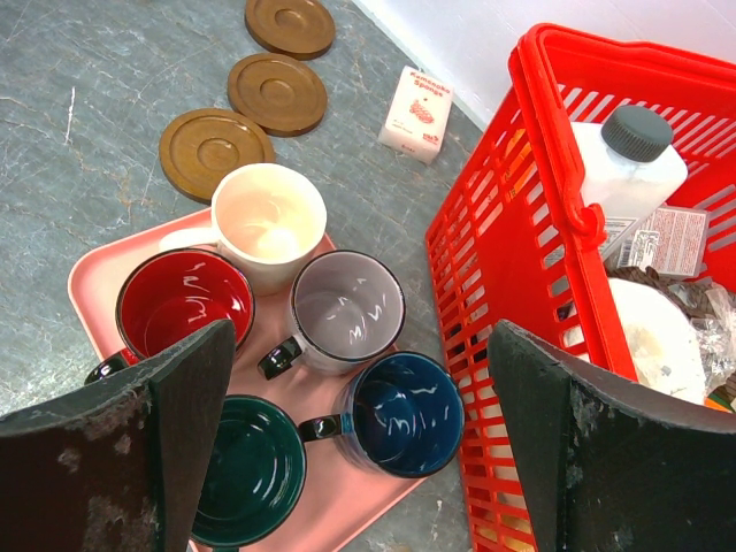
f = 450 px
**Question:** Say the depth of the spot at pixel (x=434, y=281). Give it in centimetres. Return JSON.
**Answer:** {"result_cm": 45.6}

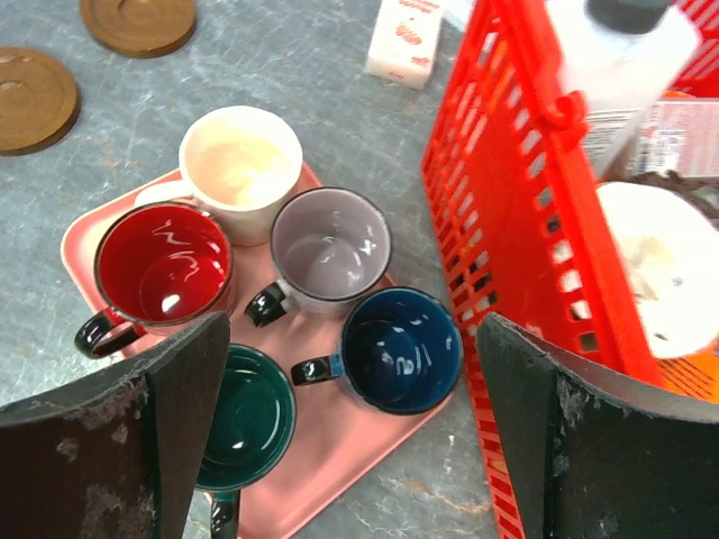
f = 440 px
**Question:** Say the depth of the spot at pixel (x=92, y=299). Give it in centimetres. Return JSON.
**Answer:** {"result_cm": 34.9}

